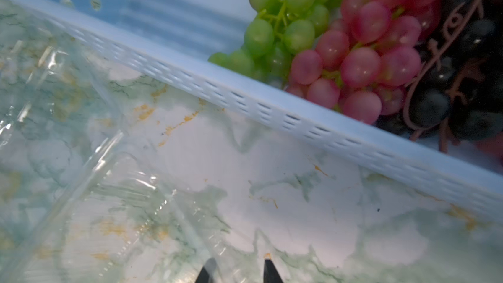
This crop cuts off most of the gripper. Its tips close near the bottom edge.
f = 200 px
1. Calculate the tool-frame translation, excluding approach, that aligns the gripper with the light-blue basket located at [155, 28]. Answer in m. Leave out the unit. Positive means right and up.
[-0.069, 0.106]
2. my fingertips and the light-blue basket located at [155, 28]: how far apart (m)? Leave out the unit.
0.186
